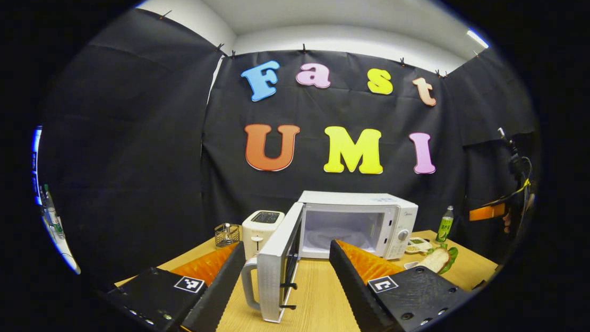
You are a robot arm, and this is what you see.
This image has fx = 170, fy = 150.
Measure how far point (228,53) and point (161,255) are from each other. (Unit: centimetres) 157.9 cm
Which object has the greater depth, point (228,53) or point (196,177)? point (228,53)
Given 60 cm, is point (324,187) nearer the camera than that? no
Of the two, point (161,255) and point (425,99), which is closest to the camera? point (161,255)
